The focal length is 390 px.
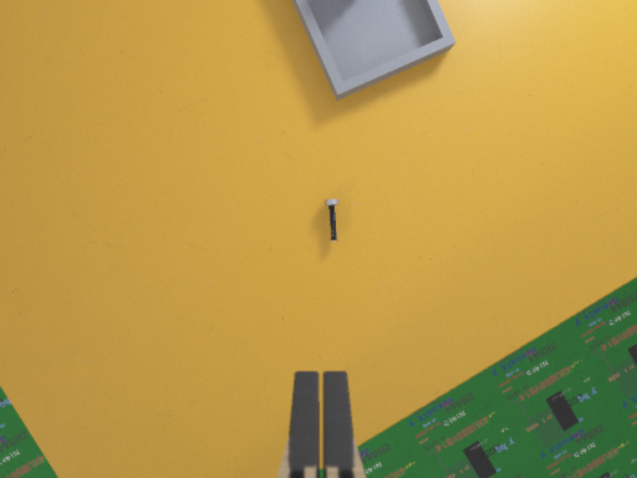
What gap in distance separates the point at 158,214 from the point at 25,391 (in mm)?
172

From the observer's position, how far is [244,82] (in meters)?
0.305

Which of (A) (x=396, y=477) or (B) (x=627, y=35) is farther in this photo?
(A) (x=396, y=477)

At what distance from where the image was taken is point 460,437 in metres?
1.072

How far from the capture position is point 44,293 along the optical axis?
0.303 metres

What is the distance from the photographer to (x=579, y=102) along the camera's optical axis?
314 mm

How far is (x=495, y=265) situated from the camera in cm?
31.4

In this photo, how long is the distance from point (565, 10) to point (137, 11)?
1.109 feet

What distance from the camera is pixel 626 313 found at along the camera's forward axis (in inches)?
42.56

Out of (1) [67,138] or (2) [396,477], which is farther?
(2) [396,477]

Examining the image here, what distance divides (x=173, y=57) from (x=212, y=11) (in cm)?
4.7

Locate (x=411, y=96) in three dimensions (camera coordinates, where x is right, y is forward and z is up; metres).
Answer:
(0.074, 0.310, 0.113)

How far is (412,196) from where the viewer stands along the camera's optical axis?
0.311m

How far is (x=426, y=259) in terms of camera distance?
0.312 metres

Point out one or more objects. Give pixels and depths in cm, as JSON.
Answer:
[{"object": "bolt", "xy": [332, 217], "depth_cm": 30.2}]

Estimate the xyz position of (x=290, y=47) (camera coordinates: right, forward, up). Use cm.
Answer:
(-2.2, 30.6, 15.0)

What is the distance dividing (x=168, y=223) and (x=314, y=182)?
118 mm
